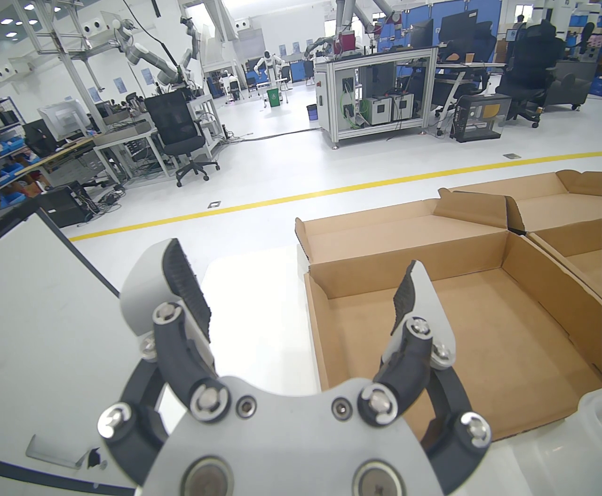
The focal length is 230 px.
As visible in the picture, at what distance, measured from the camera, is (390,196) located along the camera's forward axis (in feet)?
6.181

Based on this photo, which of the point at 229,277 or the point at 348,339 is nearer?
the point at 348,339

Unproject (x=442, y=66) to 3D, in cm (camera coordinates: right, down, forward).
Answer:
(166.9, -207.8, 235.6)

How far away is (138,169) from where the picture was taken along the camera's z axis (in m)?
3.490

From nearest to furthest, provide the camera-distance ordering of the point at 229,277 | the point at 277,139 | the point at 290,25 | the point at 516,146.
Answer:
the point at 229,277, the point at 516,146, the point at 277,139, the point at 290,25

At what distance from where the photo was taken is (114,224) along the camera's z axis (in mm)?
2367

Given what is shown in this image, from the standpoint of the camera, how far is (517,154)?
2058 mm

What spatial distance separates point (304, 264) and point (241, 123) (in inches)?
197.16

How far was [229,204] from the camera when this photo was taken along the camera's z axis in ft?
7.393

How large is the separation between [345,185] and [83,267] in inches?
81.05

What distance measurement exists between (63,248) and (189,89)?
3.484 m

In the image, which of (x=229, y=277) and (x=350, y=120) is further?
(x=350, y=120)

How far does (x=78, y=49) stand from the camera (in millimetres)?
2863

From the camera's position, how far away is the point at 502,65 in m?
2.313

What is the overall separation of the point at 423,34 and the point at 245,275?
3.739 m

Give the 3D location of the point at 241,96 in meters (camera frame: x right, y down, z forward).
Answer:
(-1.365, -4.090, 5.806)

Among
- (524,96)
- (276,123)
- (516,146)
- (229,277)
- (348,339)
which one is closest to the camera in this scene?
(348,339)

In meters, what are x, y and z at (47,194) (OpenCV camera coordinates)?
(-2.768, -0.637, 2.333)

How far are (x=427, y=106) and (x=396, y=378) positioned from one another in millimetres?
3568

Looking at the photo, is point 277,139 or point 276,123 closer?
point 277,139

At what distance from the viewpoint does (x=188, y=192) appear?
2.651 meters

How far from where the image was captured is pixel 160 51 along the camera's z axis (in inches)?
120.58

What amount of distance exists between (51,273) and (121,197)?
3.203 m
